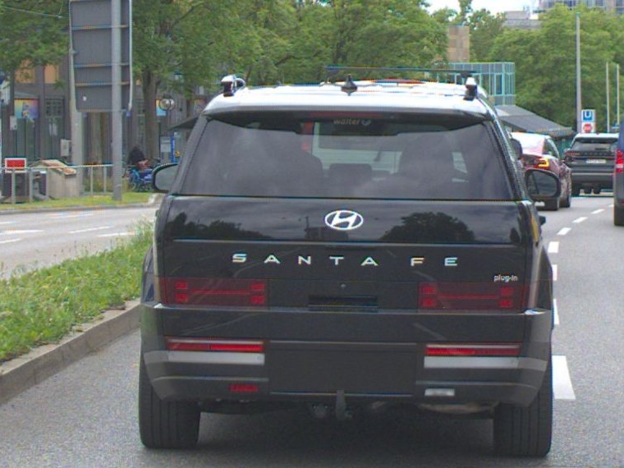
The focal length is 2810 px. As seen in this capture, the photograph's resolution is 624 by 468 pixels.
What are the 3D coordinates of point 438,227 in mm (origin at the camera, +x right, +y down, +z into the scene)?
(519, -30, 11564)

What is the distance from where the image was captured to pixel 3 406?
14.4m

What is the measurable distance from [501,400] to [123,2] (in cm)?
6387

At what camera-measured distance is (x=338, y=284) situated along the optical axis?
1165cm

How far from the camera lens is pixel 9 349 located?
610 inches

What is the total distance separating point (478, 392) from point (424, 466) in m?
0.64

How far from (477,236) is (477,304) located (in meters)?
0.28

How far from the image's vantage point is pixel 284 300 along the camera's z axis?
38.4ft

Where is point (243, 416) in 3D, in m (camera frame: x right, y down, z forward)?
(-0.28, 0.75, 11.70)

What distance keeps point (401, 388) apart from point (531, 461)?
39.5 inches

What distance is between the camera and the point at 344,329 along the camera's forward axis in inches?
452

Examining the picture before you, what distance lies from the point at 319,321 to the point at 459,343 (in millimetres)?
583

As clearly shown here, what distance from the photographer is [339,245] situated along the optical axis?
11585 millimetres

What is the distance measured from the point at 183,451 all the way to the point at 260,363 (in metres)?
0.65

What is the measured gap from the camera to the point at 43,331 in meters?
17.1

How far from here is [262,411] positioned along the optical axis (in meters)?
11.7

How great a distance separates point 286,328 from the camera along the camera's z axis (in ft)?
38.3

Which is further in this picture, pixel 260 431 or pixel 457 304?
pixel 260 431

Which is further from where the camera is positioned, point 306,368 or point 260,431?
point 260,431

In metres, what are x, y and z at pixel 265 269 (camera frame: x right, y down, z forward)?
(-0.19, 0.15, 11.66)
